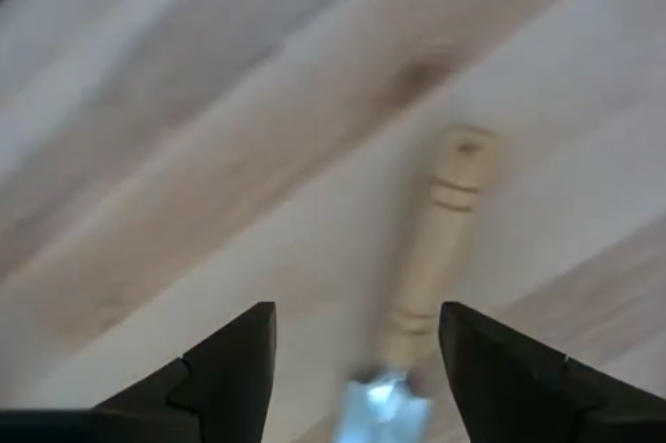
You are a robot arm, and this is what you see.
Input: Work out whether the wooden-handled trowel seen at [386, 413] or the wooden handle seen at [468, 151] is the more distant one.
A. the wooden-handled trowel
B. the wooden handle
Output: A. the wooden-handled trowel
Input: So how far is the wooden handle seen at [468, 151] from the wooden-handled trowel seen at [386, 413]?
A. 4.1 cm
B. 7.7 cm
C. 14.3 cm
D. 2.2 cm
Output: C. 14.3 cm
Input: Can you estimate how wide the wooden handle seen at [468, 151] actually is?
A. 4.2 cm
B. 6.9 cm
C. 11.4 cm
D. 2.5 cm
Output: D. 2.5 cm
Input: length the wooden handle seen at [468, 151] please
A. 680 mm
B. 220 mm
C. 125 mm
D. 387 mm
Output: C. 125 mm
